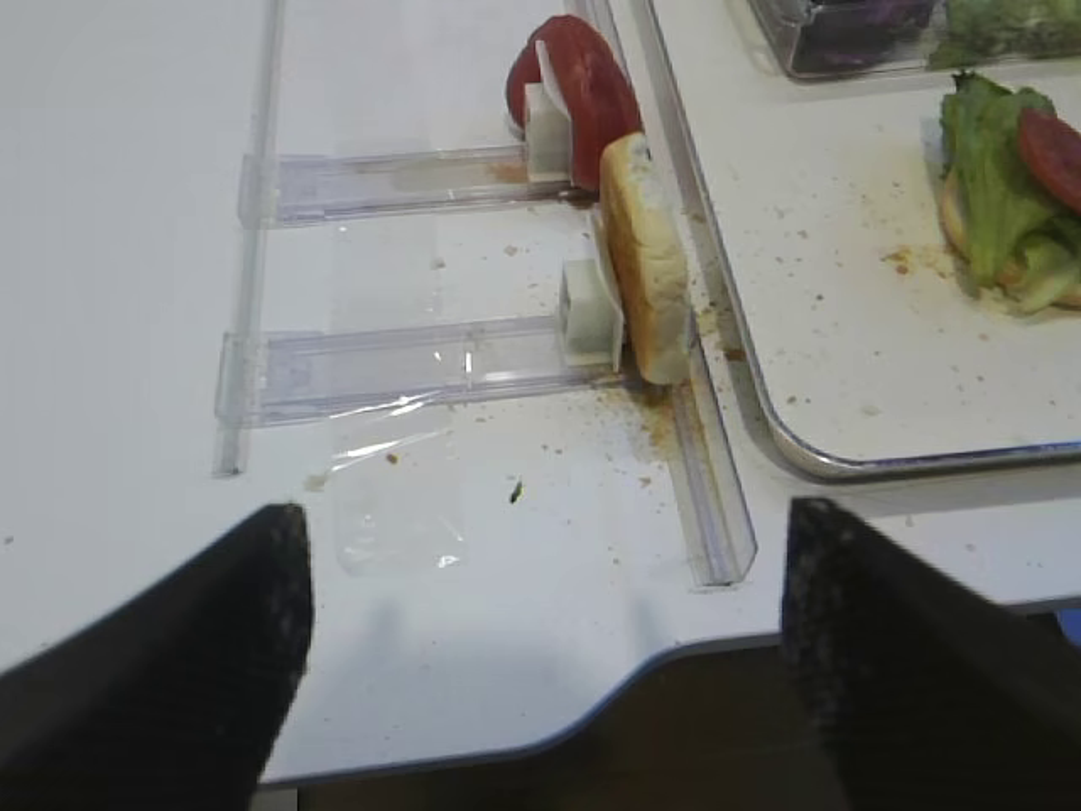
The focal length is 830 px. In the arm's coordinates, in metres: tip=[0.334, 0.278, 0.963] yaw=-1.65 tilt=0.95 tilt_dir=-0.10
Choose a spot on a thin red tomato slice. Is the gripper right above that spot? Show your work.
Thin red tomato slice: at (1049, 142)
Going straight down, the gripper lands at: (526, 741)
Gap right in the image: about 0.208 m
Gap up in the image: about 0.212 m
Image right, in the arm's axes = (cos(yaw), sin(yaw)) = (cos(-1.65), sin(-1.65)) = (-0.079, -0.997)
Image up, in the arm's axes = (-sin(yaw), cos(yaw)) = (0.997, -0.079)
Move = gap right * image right + gap up * image up = 0.208 * (-0.079, -0.997) + 0.212 * (0.997, -0.079) = (0.195, -0.224) m
Target = tip + move = (0.334, 0.278) + (0.195, -0.224) = (0.529, 0.054) m
Length of the move = sqrt(0.195^2 + (-0.224)^2) = 0.297 m
Lined up (within 0.02 m)? 0.297 >= 0.02, so no
